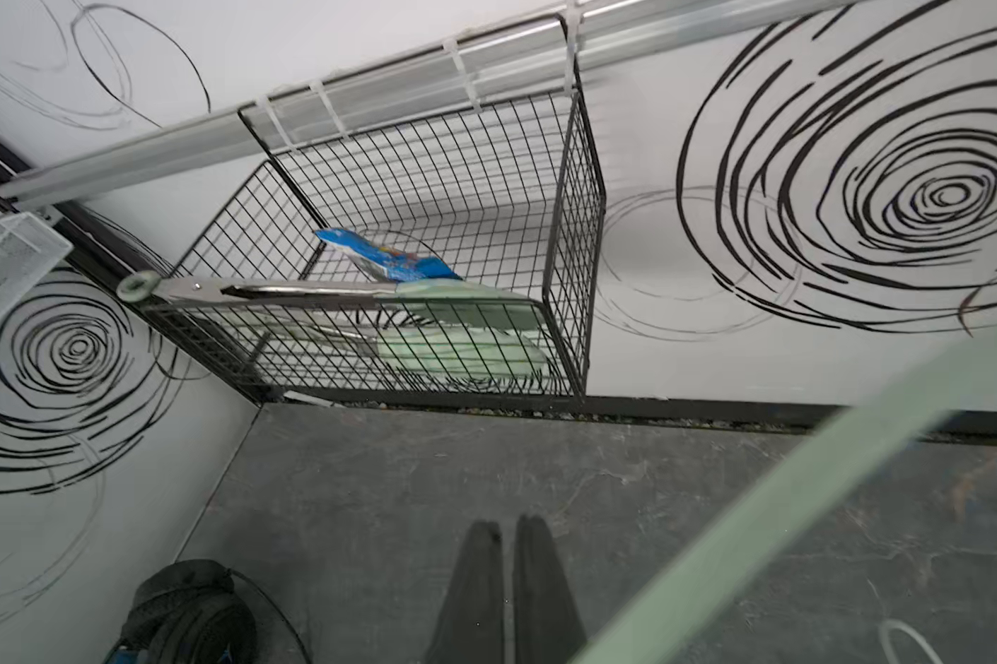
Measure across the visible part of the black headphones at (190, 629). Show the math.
Actual size ≈ 14.3 cm
Edges: (122, 629), (255, 629)
Apparent size = 255 − 122 = 133 px
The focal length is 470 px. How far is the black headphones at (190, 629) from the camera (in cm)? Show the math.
Distance from the camera = focal length × actual size / apparent size = 470 × 14.3 / 133 = 50.5 cm
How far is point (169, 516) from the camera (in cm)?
70.5
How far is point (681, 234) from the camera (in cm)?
40.5
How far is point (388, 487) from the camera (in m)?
0.605
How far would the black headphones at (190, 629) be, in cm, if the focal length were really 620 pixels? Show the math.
Distance from the camera = focal length × actual size / apparent size = 620 × 14.3 / 133 = 66.7 cm
